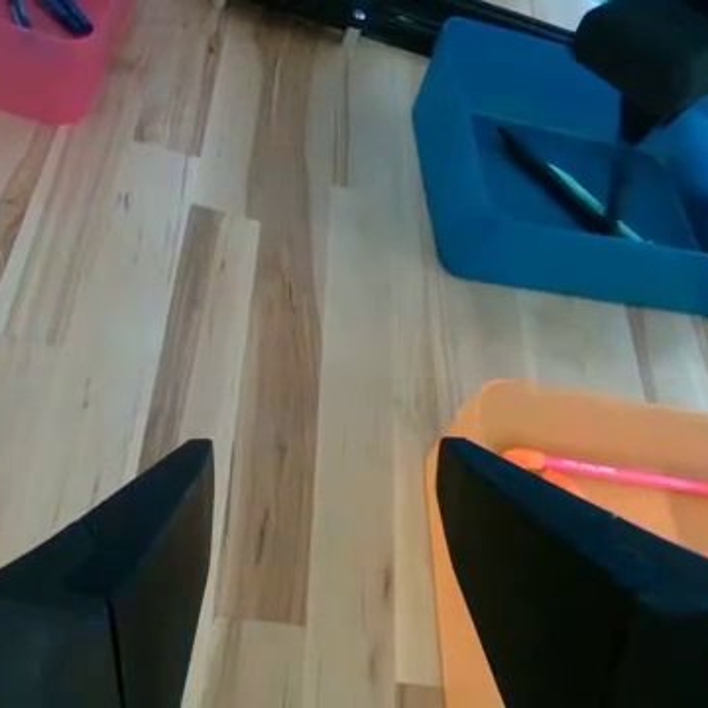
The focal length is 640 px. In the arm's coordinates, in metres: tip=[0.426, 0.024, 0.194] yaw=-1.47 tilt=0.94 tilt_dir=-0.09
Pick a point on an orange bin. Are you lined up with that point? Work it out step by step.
Orange bin: at (583, 425)
Where the gripper would land, going straight down: (179, 633)
Error right in the image ≈ 0.203 m
Error up in the image ≈ 0.107 m
Image right, in the arm's axes = (cos(yaw), sin(yaw)) = (cos(-1.47), sin(-1.47)) = (0.101, -0.995)
Image up, in the arm's axes = (-sin(yaw), cos(yaw)) = (0.995, 0.101)
Move = error right · image right + error up · image up = 0.203 · (0.101, -0.995) + 0.107 · (0.995, 0.101) = (0.127, -0.191) m
Goal = tip + move = (0.426, 0.024) + (0.127, -0.191) = (0.553, -0.167) m
Distance to move = √(0.127² + (-0.191)²) = 0.229 m
Lined up (within 0.02 m)? 0.229 ≥ 0.02, so no
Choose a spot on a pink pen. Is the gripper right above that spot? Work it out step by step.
Pink pen: at (604, 472)
Where the gripper would land, going straight down: (179, 633)
Error right in the image ≈ 0.239 m
Error up in the image ≈ 0.095 m
Image right, in the arm's axes = (cos(yaw), sin(yaw)) = (cos(-1.47), sin(-1.47)) = (0.101, -0.995)
Image up, in the arm's axes = (-sin(yaw), cos(yaw)) = (0.995, 0.101)
Move = error right · image right + error up · image up = 0.239 · (0.101, -0.995) + 0.095 · (0.995, 0.101) = (0.119, -0.228) m
Goal = tip + move = (0.426, 0.024) + (0.119, -0.228) = (0.545, -0.204) m
Distance to move = √(0.119² + (-0.228)²) = 0.257 m
Lined up (within 0.02 m)? 0.257 ≥ 0.02, so no
